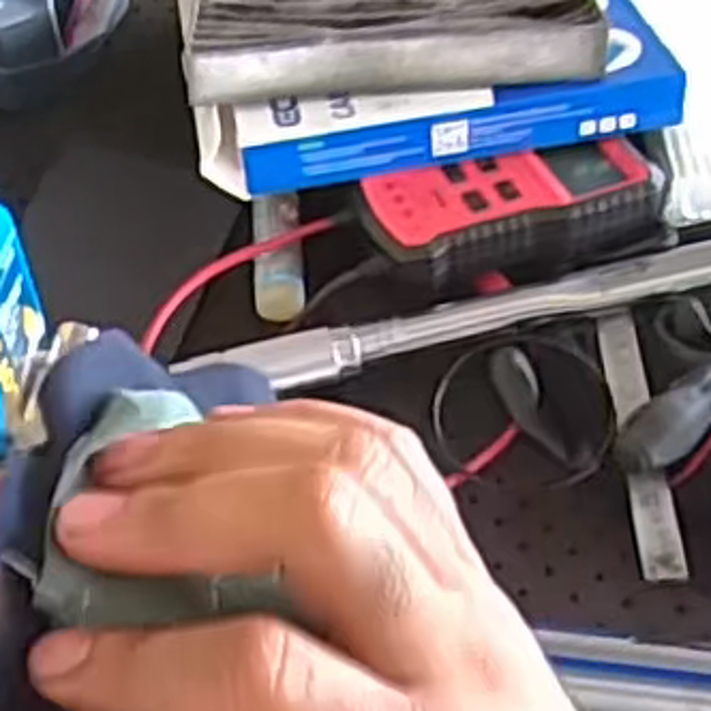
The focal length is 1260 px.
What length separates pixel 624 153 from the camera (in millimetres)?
668

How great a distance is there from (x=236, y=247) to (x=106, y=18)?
207mm

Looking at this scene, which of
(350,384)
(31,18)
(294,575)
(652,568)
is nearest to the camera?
(294,575)

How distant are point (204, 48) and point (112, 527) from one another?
0.453m

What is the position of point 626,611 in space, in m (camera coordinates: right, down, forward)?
(0.118, 0.113, 0.568)

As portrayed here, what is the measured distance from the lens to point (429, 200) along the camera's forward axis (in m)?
0.644

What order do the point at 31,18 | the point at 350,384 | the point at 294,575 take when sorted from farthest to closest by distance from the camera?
the point at 31,18 > the point at 350,384 > the point at 294,575

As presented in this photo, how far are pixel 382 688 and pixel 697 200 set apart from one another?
0.488 m

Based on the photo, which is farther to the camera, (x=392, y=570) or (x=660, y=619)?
(x=660, y=619)

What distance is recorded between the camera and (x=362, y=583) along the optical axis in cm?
22.3

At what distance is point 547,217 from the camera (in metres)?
0.636

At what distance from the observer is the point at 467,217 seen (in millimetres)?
635

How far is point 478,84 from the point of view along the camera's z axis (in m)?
0.649

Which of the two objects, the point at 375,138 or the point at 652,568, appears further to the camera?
the point at 375,138

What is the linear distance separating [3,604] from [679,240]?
0.509 meters

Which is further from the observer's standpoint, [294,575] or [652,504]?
[652,504]

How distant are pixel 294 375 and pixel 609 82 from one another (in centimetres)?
22.0

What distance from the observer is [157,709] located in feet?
0.706

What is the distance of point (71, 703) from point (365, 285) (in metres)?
0.437

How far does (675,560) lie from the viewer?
0.560m

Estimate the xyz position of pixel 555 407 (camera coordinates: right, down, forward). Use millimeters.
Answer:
(95, 25, 615)

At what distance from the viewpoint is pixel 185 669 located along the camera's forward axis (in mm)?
215

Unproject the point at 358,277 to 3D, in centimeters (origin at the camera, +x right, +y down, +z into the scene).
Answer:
(0.1, -3.9, 63.8)
